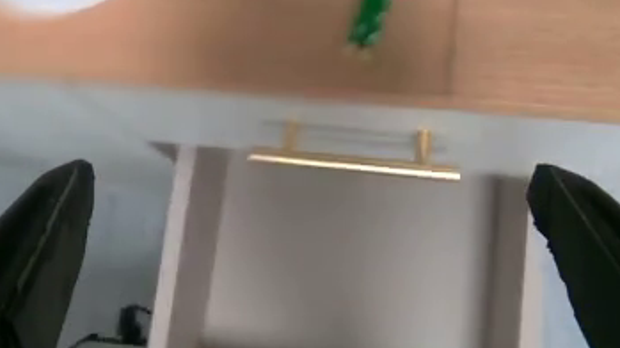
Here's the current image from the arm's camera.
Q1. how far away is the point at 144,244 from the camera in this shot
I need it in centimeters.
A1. I'd say 107.3 cm.

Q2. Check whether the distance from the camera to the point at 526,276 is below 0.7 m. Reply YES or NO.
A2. YES

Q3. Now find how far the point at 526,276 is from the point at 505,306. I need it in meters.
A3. Just about 0.071 m.

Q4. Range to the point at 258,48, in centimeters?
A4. I'd say 30.7 cm.

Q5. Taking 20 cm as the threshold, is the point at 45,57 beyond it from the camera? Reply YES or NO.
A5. YES

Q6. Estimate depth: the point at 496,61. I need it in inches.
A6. About 11.8 in from the camera.

